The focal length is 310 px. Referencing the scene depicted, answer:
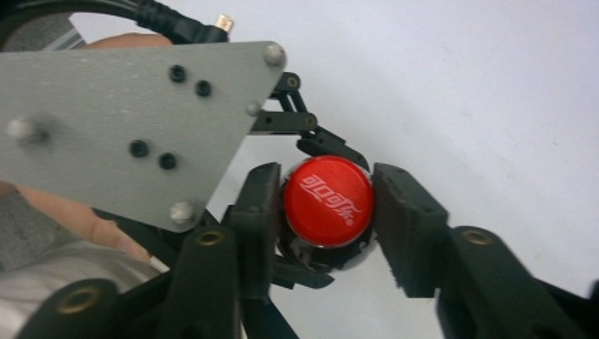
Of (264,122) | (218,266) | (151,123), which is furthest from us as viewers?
(264,122)

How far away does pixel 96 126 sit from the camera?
0.10 meters

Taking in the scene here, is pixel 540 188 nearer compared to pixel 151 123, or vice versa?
pixel 151 123

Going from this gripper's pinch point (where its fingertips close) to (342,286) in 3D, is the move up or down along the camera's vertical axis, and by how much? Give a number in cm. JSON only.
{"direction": "down", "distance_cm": 10.5}

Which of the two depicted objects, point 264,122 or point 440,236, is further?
point 264,122

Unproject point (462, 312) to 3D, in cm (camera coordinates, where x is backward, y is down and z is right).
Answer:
(-6.4, 3.0, 3.5)

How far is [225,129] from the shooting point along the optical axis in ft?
0.37

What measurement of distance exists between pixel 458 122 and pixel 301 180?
279mm

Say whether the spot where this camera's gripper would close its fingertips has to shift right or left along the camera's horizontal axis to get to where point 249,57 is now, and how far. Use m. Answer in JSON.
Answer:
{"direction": "left", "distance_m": 0.026}

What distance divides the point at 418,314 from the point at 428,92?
8.85 inches

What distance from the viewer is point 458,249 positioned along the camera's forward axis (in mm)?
66

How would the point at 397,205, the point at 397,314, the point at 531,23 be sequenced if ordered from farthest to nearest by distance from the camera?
the point at 531,23
the point at 397,314
the point at 397,205

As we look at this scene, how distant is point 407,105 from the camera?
327 mm

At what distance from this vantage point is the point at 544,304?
5.1 cm

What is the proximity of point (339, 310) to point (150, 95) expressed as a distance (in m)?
0.27

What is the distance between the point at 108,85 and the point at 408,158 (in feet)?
0.92

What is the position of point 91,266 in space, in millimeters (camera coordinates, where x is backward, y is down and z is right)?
(-300, 95, -204)

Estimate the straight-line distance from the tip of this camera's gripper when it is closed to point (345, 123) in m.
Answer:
0.23

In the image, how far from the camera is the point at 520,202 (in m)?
0.30

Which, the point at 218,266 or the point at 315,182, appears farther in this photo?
the point at 315,182

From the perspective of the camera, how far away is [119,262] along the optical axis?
31.5 cm

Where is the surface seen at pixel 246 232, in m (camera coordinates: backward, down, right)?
(-0.076, 0.015, -0.013)

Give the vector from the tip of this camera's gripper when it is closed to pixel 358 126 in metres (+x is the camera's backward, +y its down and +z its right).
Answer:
(-0.216, -0.055, 0.055)

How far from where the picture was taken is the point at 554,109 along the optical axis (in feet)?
1.02

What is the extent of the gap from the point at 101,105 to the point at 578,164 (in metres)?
0.40

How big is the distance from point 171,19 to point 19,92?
64 mm

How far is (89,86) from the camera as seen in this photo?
97 millimetres
